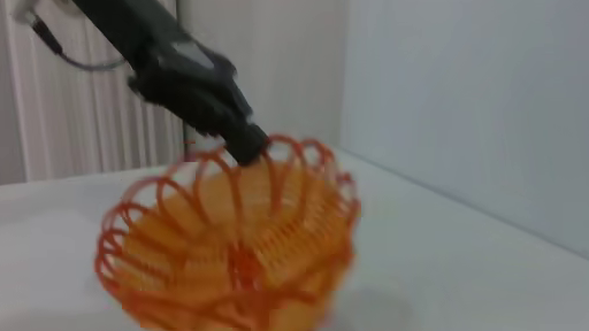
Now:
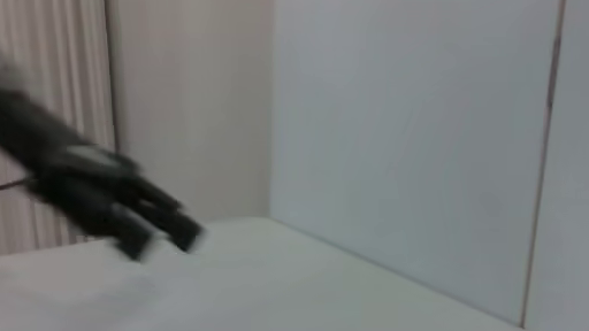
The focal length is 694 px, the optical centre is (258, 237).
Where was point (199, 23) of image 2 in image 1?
out of view
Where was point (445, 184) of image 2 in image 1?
[536, 113]
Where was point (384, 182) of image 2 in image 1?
[467, 110]
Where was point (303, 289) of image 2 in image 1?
[374, 220]
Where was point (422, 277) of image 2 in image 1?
[502, 212]
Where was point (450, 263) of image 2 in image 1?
[535, 199]
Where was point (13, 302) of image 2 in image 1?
[83, 221]
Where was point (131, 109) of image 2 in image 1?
[197, 33]
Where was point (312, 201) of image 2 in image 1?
[386, 130]
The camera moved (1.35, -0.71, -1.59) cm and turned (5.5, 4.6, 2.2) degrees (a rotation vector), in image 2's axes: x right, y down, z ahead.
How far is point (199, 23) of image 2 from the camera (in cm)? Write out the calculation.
Match in image 1: out of view, so can't triangulate
Estimated depth ≈ 134.5 cm
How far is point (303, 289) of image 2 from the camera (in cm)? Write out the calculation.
Match in image 1: (374, 220)
Lens distortion: small
Corrected for the turn = (374, 220) rotated by (-5.5, -4.6, -2.2) degrees = (318, 283)
Disparity in x = 318 - 303 = 15 px
Pixels from centre = 318 - 258 = 60 px
Depth = (focal length × move right - pixels from centre × move ahead) / disparity = (694 × 1.35 - 60 × (-1.59)) / 15 = (936.9 - (-95.4)) / 15 = 1032.3 / 15 = 68.8 cm
